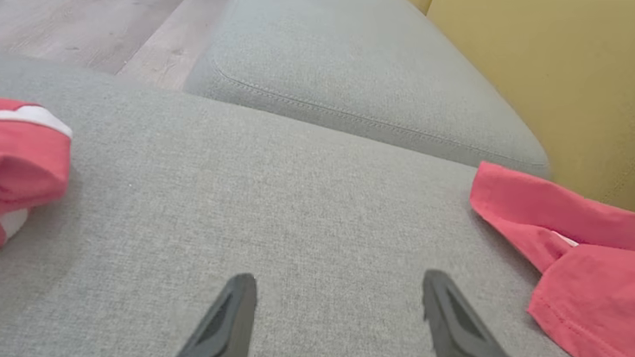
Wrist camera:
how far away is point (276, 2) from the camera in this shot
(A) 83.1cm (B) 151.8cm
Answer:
(A) 83.1cm
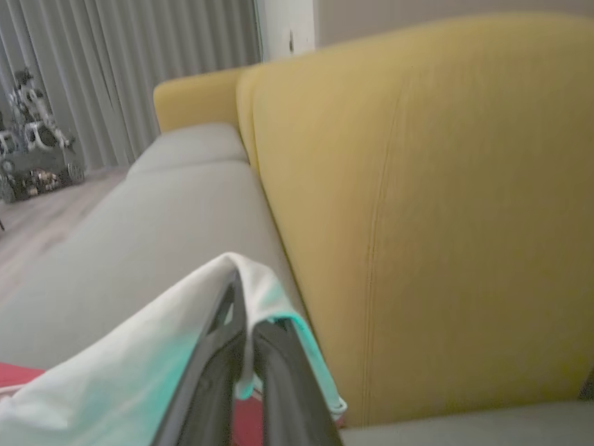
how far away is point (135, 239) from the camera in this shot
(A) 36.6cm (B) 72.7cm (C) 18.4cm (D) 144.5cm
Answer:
(B) 72.7cm
